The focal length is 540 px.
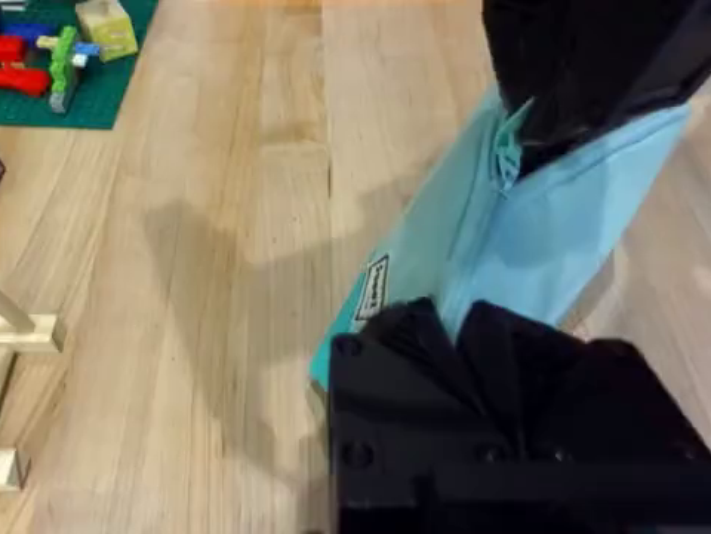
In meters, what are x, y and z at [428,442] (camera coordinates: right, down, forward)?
(0.015, 0.037, 0.115)

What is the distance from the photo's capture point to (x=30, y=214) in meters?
0.316

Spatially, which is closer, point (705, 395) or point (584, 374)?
point (584, 374)

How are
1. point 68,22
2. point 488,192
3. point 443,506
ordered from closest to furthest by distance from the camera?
point 443,506 < point 488,192 < point 68,22

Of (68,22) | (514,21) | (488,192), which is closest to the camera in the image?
(514,21)

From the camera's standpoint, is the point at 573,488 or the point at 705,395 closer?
the point at 573,488

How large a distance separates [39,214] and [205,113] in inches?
5.03

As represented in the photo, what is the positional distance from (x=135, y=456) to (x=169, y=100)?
0.809 feet

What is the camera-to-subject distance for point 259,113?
0.376 m

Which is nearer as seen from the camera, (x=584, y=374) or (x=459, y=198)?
(x=584, y=374)

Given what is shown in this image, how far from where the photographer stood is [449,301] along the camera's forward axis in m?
0.203

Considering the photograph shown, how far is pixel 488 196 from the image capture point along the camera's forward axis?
22.1 centimetres

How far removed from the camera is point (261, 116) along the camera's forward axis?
0.374 metres

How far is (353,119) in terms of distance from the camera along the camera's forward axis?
0.377 metres

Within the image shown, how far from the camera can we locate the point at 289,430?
0.257 metres

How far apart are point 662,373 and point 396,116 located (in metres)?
0.226

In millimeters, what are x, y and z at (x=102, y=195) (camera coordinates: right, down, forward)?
(-157, -45, 327)

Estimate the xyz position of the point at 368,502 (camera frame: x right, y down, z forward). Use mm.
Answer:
(2, 43, 100)

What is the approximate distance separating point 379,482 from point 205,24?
0.419 meters

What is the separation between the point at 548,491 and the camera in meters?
0.090

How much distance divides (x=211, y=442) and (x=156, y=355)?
2.19 inches

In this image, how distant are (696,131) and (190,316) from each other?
1.190ft

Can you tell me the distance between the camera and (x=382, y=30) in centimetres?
43.5
